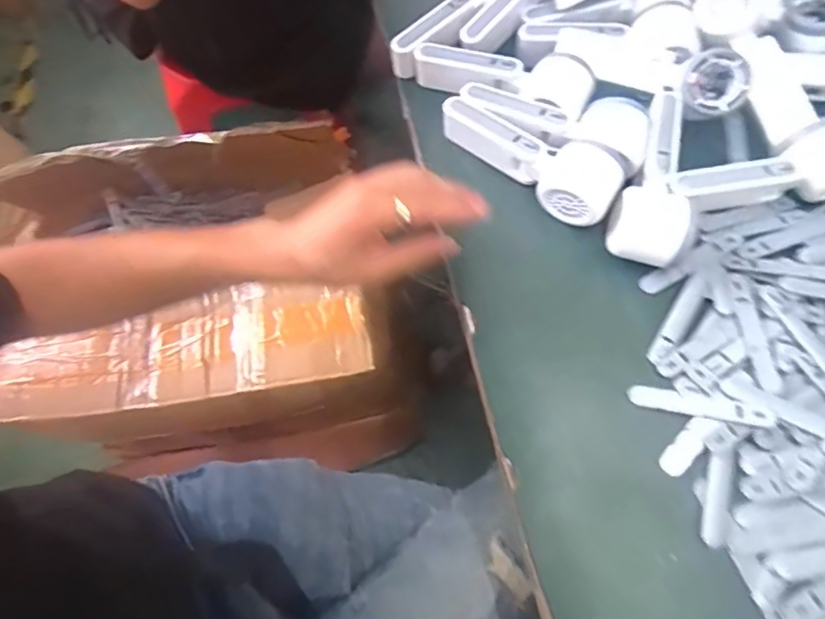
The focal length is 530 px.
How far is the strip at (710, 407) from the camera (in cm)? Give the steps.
Opposite edges: (628, 392), (773, 418)
Actual size ≈ 11.1 cm
Apparent size = sqrt((773 - 628)^2 + (418 - 392)^2) = 147 px
Depth = focal length * actual size / apparent size = 530 * 11.1 / 147 = 40.0 cm
